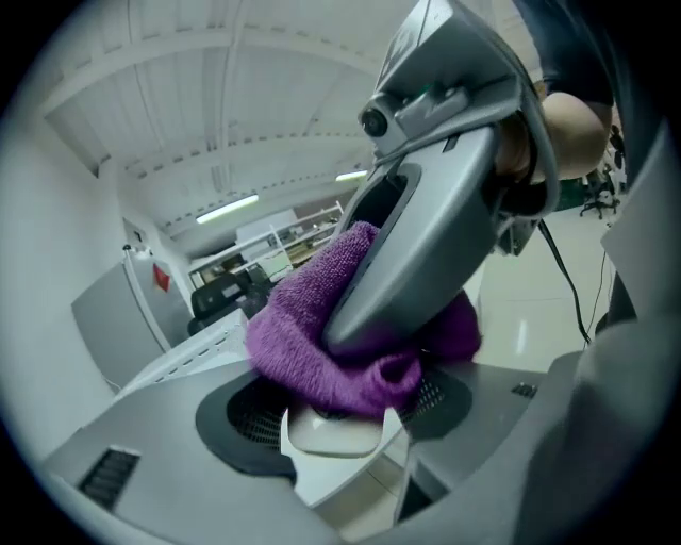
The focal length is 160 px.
Which has the larger depth value, pixel x=249, y=183 or pixel x=225, y=143? Format: JSON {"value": "pixel x=249, y=183"}
Which one's nearer, pixel x=369, y=216 or pixel x=291, y=250? Format: JSON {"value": "pixel x=369, y=216"}
Depth estimate for pixel x=239, y=190, please. Report lengths in m. Format: JSON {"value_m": 2.9}
What's the length of the vector from pixel x=225, y=143 to pixel x=225, y=217, in m? Format: JSON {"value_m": 2.1}
Tell me the distance between pixel x=244, y=199 and pixel x=239, y=190. Report lengths in m. Format: JSON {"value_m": 0.6}
Pixel x=225, y=217 closer than pixel x=244, y=199? Format: JSON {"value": false}
